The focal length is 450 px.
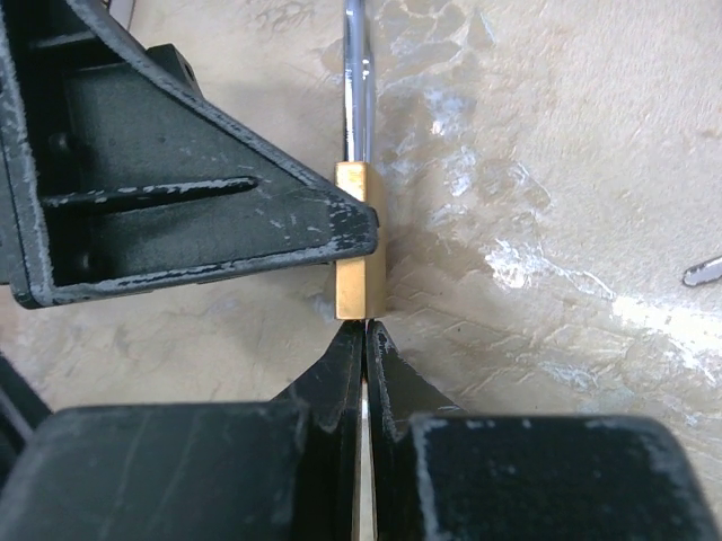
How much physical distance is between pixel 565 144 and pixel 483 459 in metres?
0.157

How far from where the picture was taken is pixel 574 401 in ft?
0.461

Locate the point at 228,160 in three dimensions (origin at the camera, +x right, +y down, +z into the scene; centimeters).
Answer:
(-3.7, -3.1, 11.6)

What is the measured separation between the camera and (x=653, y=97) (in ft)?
0.488

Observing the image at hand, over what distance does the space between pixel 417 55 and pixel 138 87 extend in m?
0.135

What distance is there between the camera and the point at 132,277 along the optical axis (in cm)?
10.6

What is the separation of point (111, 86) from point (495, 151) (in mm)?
132

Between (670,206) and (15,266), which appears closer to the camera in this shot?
(15,266)

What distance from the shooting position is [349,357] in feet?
0.346

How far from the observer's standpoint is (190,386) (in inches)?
9.31

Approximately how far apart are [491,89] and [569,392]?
122mm

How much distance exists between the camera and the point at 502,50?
18.3 centimetres

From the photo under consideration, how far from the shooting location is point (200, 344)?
0.240 m

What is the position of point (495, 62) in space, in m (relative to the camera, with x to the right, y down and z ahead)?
(0.053, -0.090, 0.184)

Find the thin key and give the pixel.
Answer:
(361,452)

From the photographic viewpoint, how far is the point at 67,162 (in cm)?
10.9

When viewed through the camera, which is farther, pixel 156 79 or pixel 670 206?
pixel 670 206

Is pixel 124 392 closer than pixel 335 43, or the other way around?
pixel 335 43
